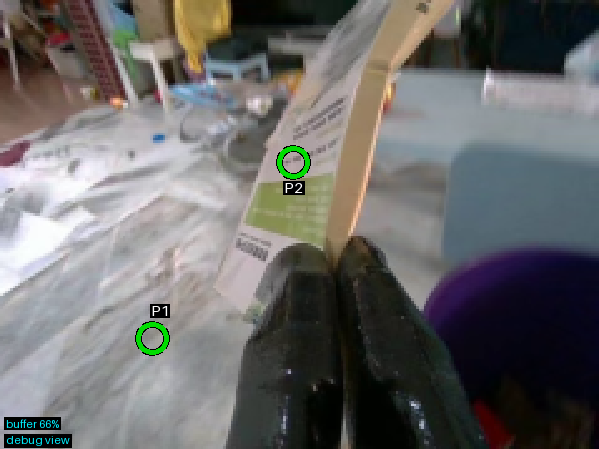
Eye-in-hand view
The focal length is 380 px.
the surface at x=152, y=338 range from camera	39 inches
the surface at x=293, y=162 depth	6 inches
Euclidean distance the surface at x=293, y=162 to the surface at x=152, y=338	39 inches
